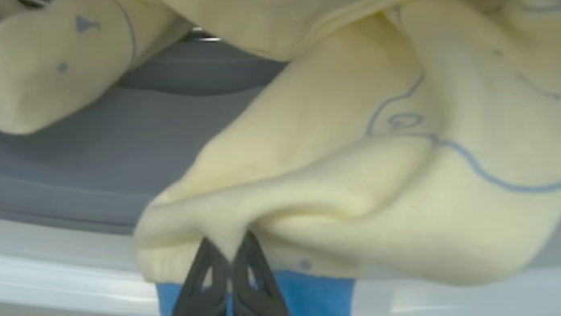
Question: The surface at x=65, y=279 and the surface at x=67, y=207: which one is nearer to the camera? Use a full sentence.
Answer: Of the surface at x=65, y=279 and the surface at x=67, y=207, the shallower in depth is the surface at x=67, y=207.

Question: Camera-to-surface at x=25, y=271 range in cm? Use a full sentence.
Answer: The surface at x=25, y=271 lies at roughly 17.8 centimeters from the camera.

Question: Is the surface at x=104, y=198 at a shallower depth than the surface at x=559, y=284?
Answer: Yes

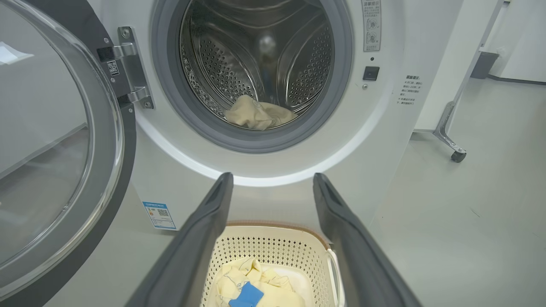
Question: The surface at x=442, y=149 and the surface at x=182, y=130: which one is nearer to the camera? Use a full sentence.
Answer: Of the surface at x=442, y=149 and the surface at x=182, y=130, the shallower in depth is the surface at x=182, y=130.

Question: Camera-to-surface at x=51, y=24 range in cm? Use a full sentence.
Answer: The surface at x=51, y=24 lies at roughly 20.8 centimeters from the camera.

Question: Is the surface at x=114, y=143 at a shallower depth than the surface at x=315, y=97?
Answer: Yes

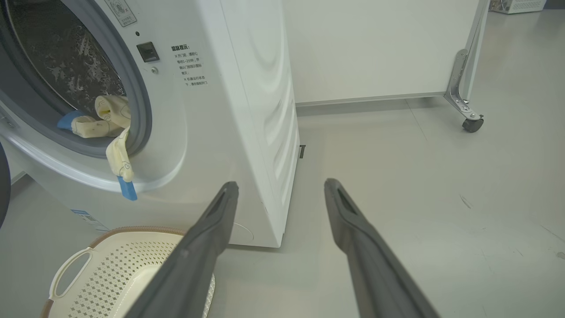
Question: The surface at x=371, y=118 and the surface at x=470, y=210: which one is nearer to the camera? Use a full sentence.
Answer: Of the surface at x=371, y=118 and the surface at x=470, y=210, the shallower in depth is the surface at x=470, y=210.

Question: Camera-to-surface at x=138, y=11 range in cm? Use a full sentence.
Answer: The surface at x=138, y=11 lies at roughly 23.3 centimeters from the camera.

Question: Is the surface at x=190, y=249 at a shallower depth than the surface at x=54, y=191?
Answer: Yes

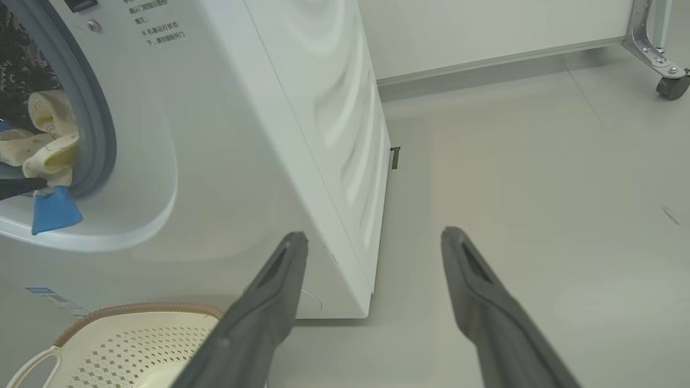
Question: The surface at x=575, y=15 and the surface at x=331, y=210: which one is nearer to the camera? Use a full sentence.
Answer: Of the surface at x=575, y=15 and the surface at x=331, y=210, the shallower in depth is the surface at x=331, y=210.

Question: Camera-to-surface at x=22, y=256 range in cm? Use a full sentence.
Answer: The surface at x=22, y=256 lies at roughly 49.8 centimeters from the camera.

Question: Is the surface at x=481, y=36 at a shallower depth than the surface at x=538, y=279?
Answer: No

